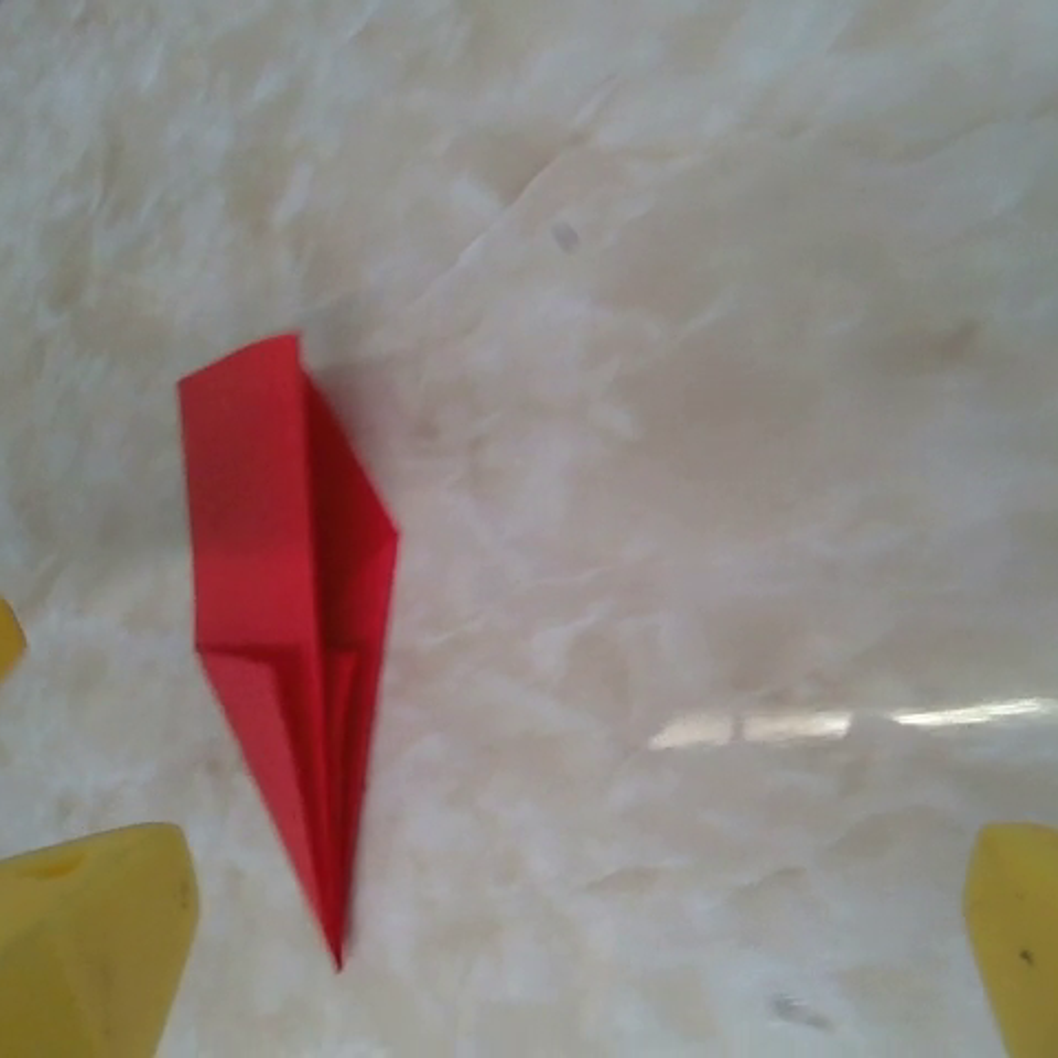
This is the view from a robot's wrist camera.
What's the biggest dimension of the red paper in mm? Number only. 180
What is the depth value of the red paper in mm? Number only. 267
